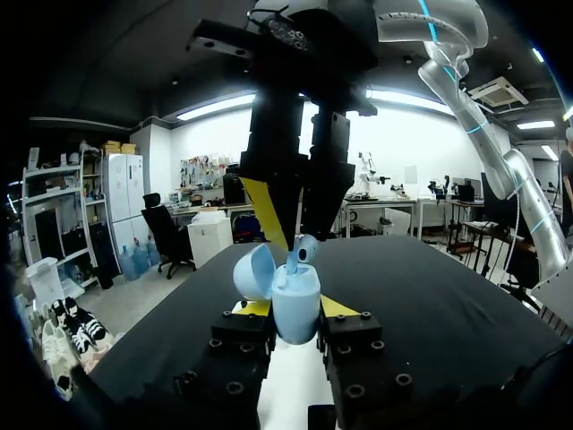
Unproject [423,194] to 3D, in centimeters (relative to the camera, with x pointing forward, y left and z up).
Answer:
(272.3, -214.2, 53.0)

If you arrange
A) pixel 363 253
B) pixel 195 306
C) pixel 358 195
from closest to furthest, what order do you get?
pixel 195 306
pixel 363 253
pixel 358 195

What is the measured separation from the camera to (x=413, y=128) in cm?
263.4

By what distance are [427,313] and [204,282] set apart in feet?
1.474

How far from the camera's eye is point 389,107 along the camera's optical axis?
263.1 cm

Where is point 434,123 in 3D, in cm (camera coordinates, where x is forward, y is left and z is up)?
(255.9, -261.5, 198.3)

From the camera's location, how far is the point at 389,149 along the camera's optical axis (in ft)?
8.996

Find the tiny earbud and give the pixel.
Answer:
(306, 249)

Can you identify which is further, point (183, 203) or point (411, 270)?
point (183, 203)

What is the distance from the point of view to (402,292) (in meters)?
0.298

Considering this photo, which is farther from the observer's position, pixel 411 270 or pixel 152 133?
pixel 152 133

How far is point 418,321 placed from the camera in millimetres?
214

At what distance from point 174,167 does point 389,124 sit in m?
4.152

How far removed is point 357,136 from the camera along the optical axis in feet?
9.087

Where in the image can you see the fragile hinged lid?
[253,271]

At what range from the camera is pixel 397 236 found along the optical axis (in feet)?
2.065

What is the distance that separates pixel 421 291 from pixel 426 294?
14 millimetres

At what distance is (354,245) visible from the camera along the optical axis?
1.946 ft

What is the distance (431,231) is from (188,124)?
17.448ft
